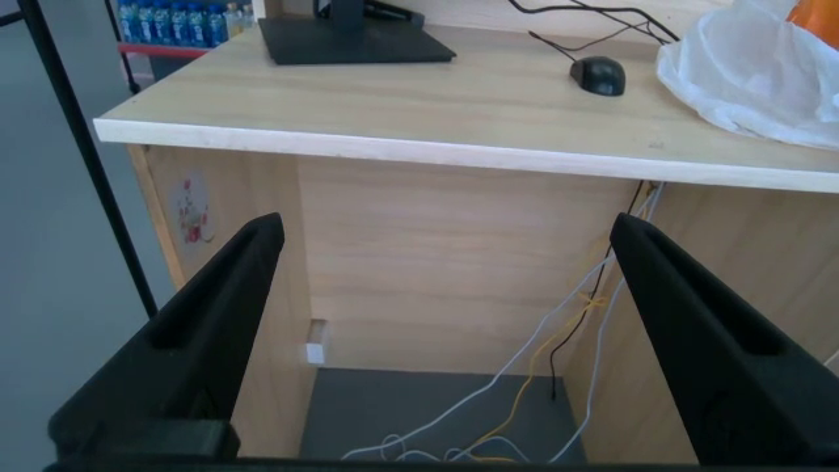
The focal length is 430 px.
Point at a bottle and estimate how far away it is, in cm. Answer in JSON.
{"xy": [167, 34], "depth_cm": 169.0}
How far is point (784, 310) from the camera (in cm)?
60.2
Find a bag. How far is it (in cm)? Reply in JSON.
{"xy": [750, 70], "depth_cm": 40.9}
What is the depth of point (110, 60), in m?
1.928
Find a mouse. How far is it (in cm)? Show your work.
Pixel: (598, 74)
Endpoints: (572, 76), (624, 76)
Size in pixels = 624 - 572 = 52 px
Real size ≈ 5.8 cm
Depth = focal length · real size / size in pixels = 430 · 5.8 / 52 = 48.0 cm
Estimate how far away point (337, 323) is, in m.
1.158
